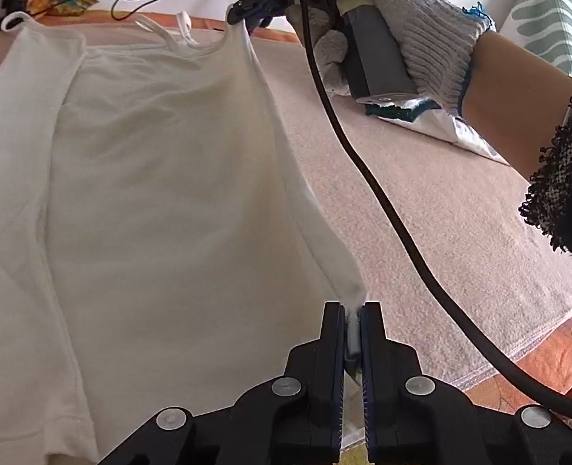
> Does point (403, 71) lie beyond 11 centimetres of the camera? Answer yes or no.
yes
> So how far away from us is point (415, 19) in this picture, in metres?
I'd estimate 0.184 metres.
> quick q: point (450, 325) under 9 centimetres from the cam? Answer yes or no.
no
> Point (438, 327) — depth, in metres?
About 0.197 metres.
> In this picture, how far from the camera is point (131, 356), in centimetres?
13.8 centimetres, roughly.
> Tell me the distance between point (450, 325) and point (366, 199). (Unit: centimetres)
They're about 11.3 centimetres apart.
